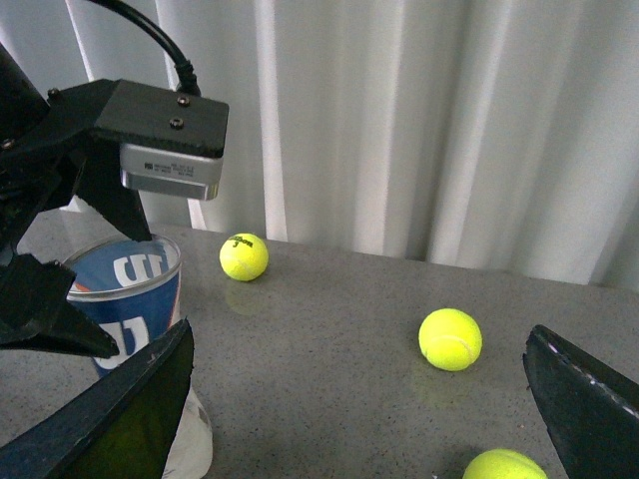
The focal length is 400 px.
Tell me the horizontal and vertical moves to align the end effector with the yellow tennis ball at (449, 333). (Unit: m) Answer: To point right at the yellow tennis ball at (449, 333), I need to shift 0.129 metres right and 0.224 metres down.
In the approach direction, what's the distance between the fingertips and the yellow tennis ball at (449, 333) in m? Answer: The approach-axis offset between the TCP and the yellow tennis ball at (449, 333) is 0.243 metres.
